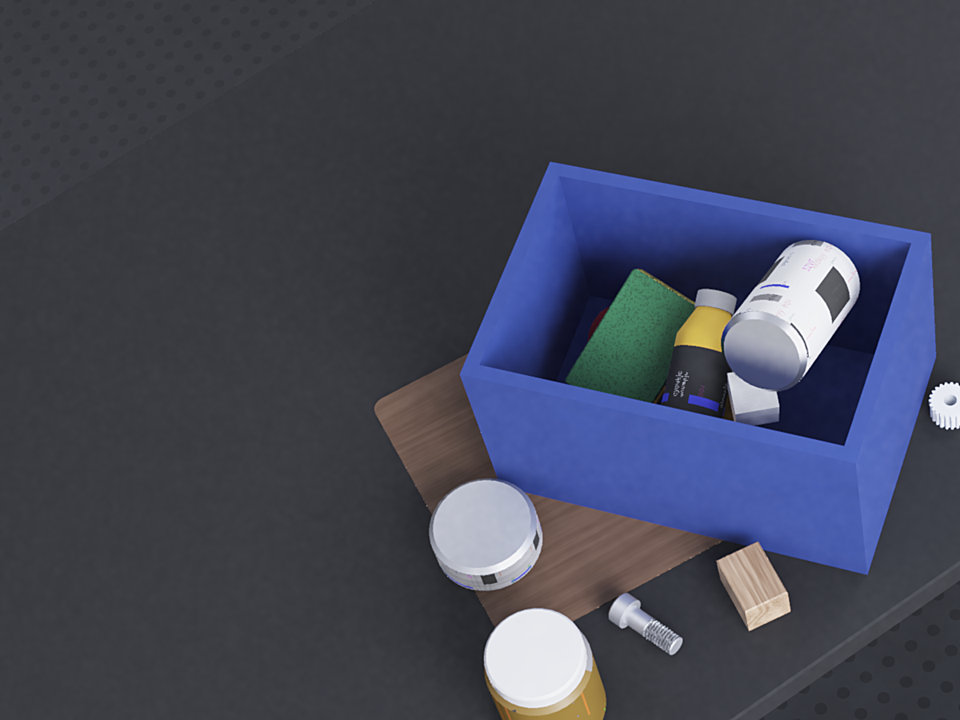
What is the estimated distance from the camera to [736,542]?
1.796 metres

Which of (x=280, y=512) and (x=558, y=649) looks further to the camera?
(x=280, y=512)

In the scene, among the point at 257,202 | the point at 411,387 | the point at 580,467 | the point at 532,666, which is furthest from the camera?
the point at 257,202

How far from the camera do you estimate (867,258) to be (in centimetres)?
175.0

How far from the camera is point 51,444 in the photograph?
196.9cm

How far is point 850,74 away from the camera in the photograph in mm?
2021

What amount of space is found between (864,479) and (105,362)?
690mm

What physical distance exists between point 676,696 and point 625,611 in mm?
74

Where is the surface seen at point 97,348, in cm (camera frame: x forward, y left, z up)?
(201.4, 33.0, 1.0)

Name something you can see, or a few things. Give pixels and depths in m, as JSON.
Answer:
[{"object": "can", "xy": [790, 315], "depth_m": 1.662}]

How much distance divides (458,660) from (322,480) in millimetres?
205

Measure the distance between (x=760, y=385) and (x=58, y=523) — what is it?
610 millimetres

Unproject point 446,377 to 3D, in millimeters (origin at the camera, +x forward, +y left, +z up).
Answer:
(1930, 27, -14)

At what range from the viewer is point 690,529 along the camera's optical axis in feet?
5.927

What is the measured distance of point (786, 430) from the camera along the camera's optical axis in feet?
6.035

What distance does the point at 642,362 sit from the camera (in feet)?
5.899

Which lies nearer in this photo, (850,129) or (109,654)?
(109,654)

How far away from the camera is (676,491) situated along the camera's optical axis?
1.760m
